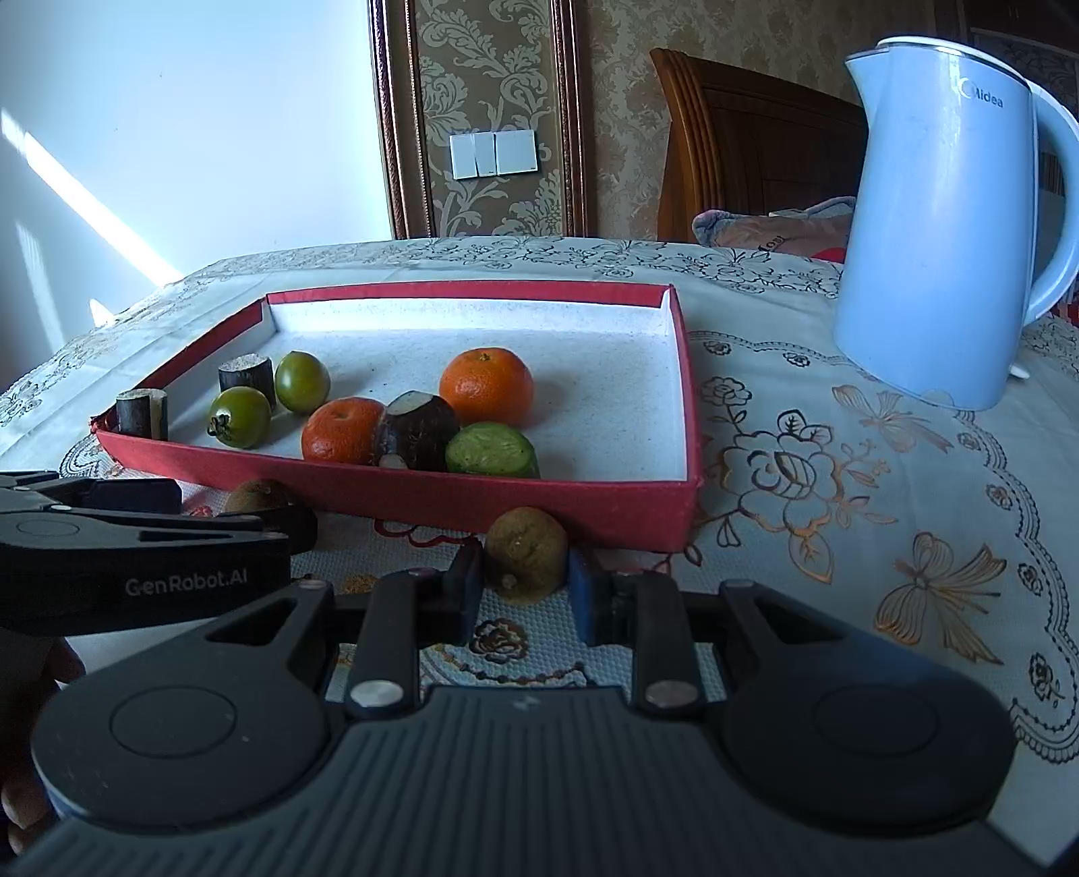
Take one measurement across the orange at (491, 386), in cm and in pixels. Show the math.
Physical size ≈ 4.2 cm
Edge pixels: (440, 384), (533, 388)
Apparent size = √((533 − 440)² + (388 − 384)²) = 93 px
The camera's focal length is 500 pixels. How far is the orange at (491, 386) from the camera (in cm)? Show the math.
Distance = focal length × physical size ÷ apparent size = 500 × 4.2 ÷ 93 = 22.6 cm
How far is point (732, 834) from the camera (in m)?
0.033
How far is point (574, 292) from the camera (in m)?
0.310
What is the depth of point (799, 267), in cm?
45.8
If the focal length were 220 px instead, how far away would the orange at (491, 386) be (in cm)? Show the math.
Distance = focal length × physical size ÷ apparent size = 220 × 4.2 ÷ 93 = 9.9 cm
